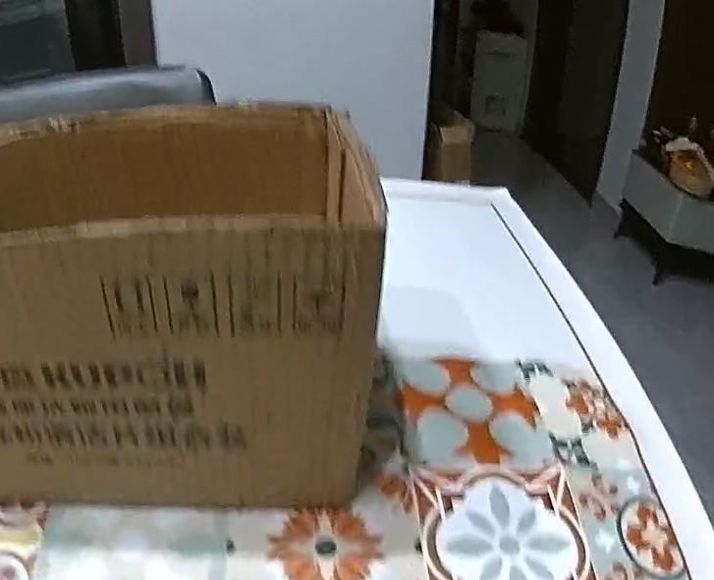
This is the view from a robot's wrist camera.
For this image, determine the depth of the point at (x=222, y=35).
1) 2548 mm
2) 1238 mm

2

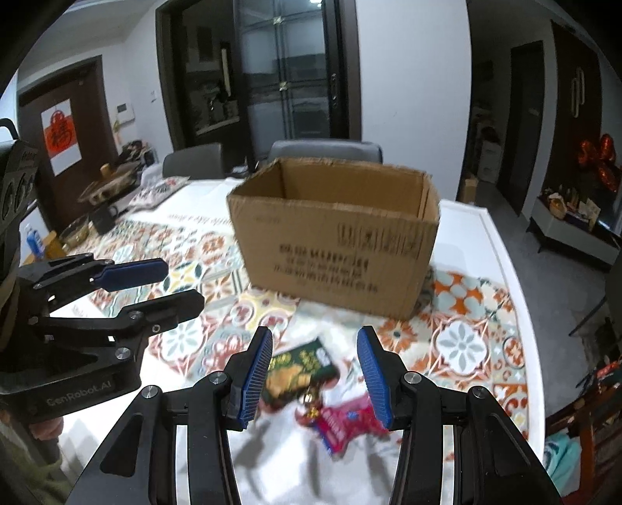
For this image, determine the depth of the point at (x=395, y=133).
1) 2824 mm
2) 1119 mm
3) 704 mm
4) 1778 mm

2

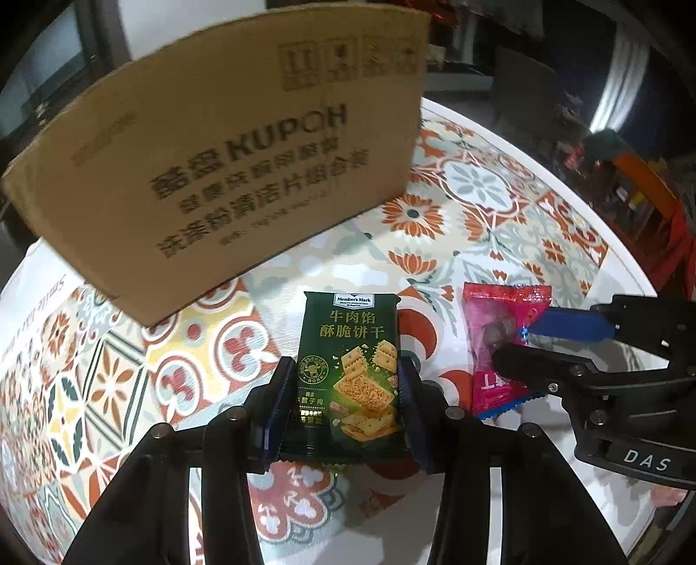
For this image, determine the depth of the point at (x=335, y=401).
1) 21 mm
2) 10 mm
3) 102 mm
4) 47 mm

3

